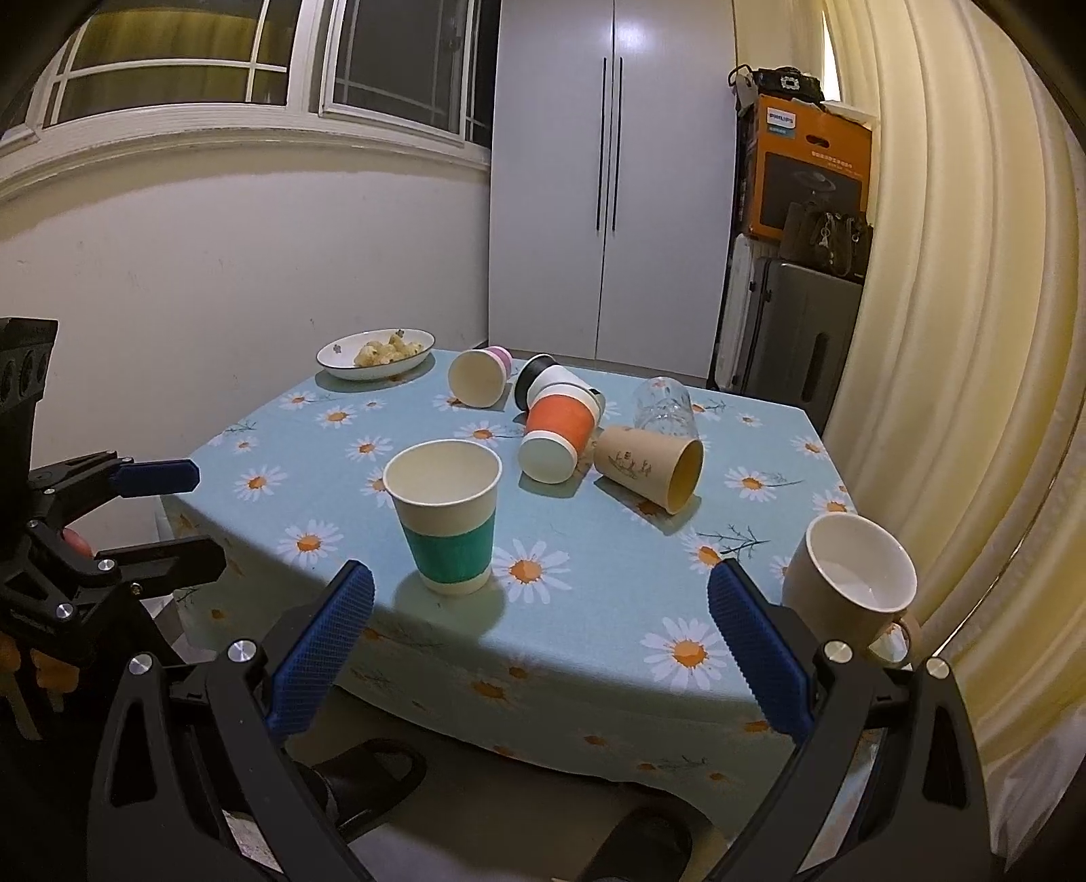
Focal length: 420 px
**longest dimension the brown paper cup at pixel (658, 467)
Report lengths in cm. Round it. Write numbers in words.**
ten centimetres

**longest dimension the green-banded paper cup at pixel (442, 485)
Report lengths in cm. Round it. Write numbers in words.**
ten centimetres

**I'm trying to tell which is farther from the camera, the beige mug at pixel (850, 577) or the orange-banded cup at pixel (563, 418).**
the orange-banded cup

